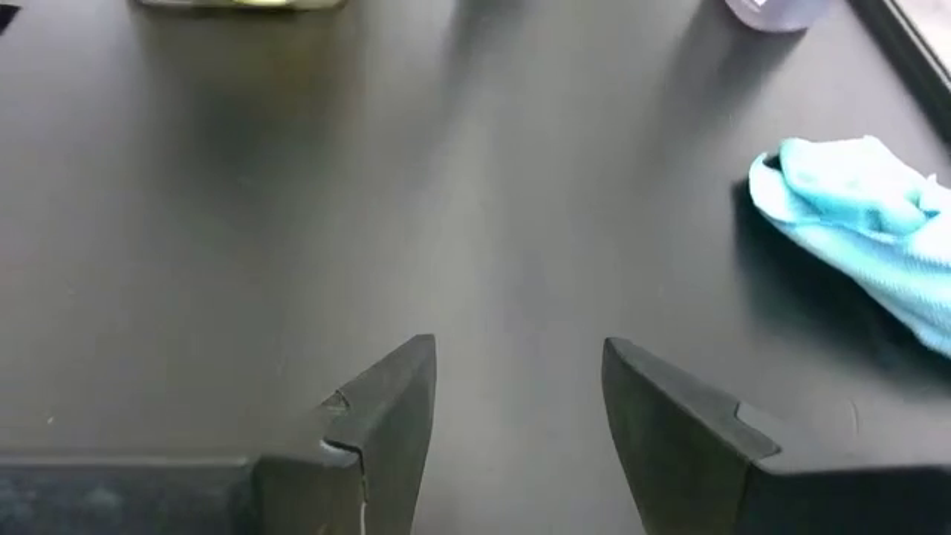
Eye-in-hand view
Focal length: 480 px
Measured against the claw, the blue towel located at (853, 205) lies right.
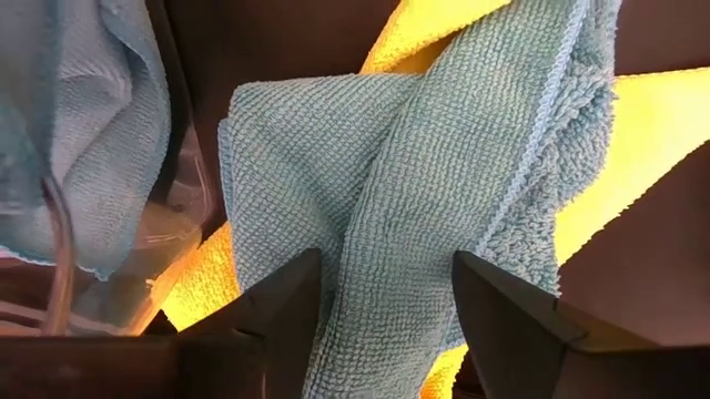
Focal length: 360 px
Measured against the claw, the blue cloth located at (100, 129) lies left.
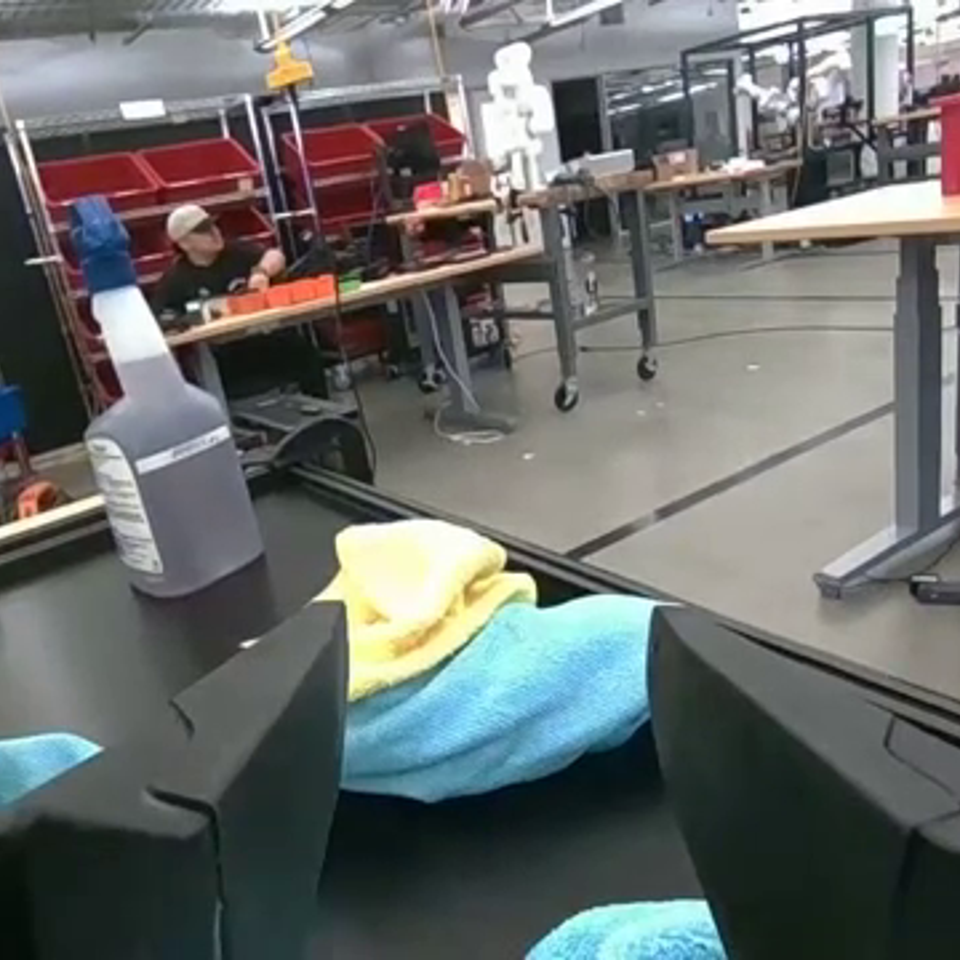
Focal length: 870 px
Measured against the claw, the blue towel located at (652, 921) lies right.
